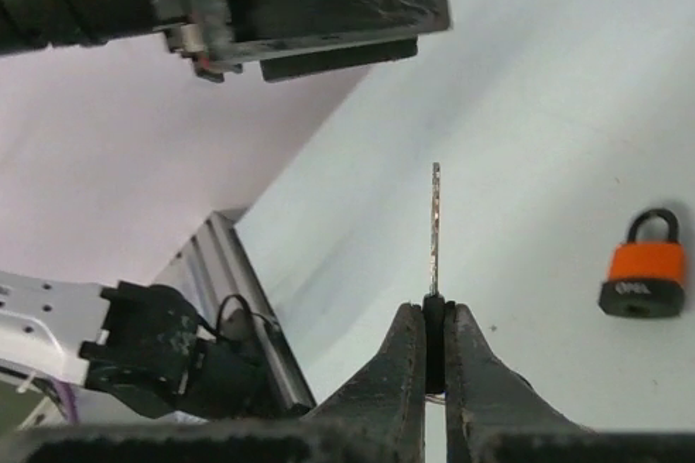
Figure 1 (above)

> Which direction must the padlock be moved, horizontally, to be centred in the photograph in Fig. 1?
left
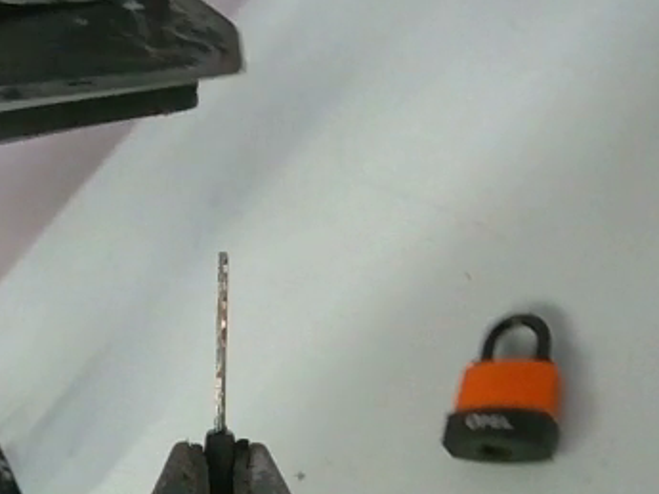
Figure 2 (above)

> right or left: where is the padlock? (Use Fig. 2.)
right
